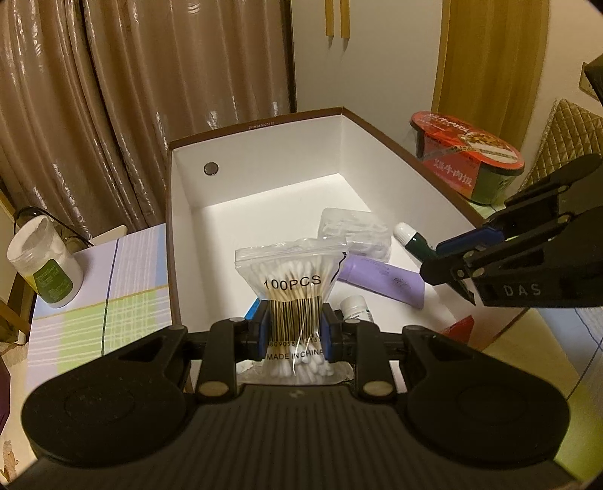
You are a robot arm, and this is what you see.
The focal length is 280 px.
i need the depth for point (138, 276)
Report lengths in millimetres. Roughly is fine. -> About 307 millimeters.
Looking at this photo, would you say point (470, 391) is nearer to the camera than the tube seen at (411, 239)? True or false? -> True.
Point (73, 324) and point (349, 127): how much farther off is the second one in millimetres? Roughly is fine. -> About 101 millimeters.
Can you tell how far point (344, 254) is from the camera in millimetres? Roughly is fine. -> About 164 millimeters.
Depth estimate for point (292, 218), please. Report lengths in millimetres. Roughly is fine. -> About 368 millimeters.
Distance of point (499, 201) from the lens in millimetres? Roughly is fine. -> About 379 millimeters.
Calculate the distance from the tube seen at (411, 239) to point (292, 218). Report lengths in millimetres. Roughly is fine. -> About 204 millimeters.
